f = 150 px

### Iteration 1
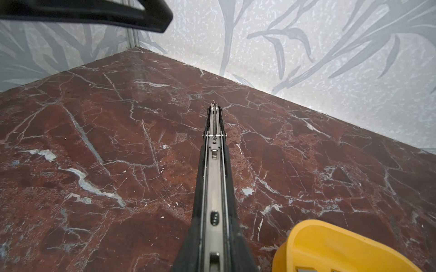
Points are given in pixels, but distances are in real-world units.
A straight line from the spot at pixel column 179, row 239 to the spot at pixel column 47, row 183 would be 20.5cm long.
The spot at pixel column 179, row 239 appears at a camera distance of 20.3cm.
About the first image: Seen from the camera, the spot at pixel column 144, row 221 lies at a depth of 21.0cm.

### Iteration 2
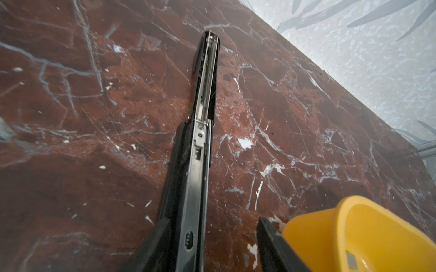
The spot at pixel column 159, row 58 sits 18.6cm from the camera.

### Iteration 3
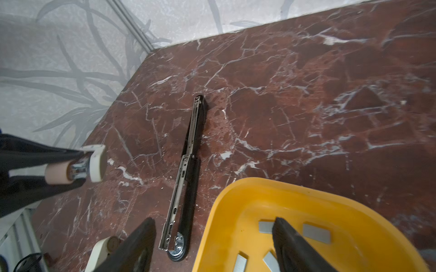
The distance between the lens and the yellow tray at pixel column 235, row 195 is 18.8cm.
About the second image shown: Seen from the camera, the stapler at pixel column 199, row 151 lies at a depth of 12.4cm.
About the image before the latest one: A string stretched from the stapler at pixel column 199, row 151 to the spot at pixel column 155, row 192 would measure 4.6cm.
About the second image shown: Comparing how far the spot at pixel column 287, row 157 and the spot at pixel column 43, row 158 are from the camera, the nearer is the spot at pixel column 43, row 158.
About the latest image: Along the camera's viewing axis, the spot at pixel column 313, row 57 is 29.9cm out.
